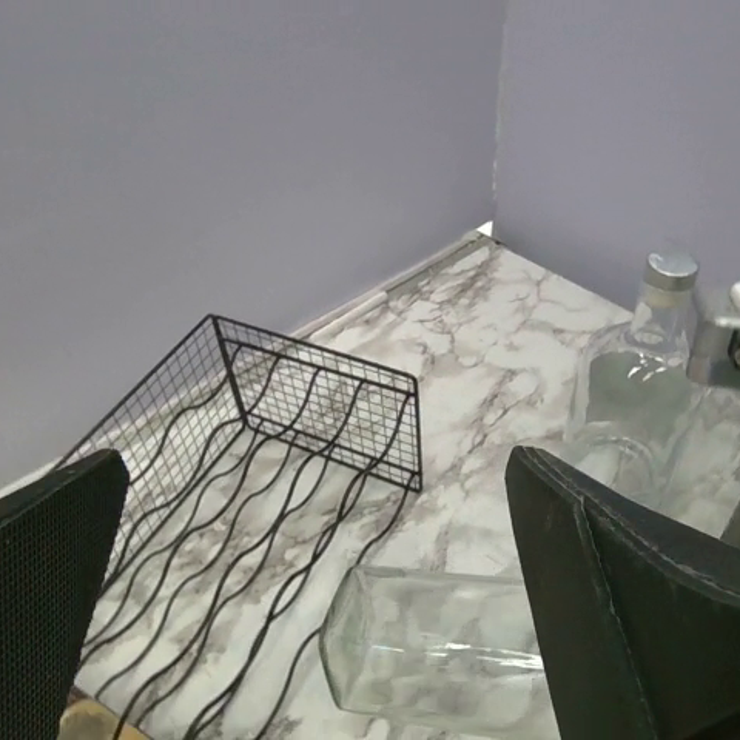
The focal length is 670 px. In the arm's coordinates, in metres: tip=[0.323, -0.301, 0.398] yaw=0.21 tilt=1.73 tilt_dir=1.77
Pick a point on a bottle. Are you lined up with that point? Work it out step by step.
Bottle: pixel (637, 396)
Going straight down, the gripper lands: below the picture
Error right in the picture ≈ 0.207 m
Error up in the picture ≈ 0.264 m
Picture right, in the arm's axes = (cos(yaw), sin(yaw)) = (cos(0.21), sin(0.21)) = (0.978, 0.208)
Picture up, in the arm's axes = (-sin(yaw), cos(yaw)) = (-0.208, 0.978)
Move = error right · picture right + error up · picture up = 0.207 · (0.978, 0.208) + 0.264 · (-0.208, 0.978) = (0.148, 0.301) m
New position = tip + move = (0.323, -0.301) + (0.148, 0.301) = (0.471, 0.000) m
Length of the move = √(0.148² + 0.301²) = 0.335 m
Lined up (within 0.02 m)? 0.335 ≥ 0.02, so no
